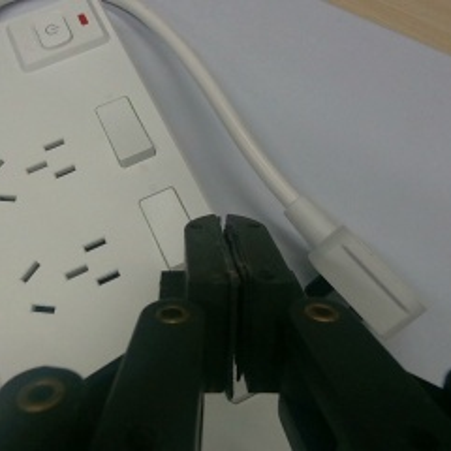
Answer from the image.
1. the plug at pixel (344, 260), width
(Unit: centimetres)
1.6
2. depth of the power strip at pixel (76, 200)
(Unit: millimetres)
146
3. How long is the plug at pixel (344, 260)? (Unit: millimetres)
51
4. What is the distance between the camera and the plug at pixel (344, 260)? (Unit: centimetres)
12.5
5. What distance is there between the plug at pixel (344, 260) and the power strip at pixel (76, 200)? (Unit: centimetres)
9.3
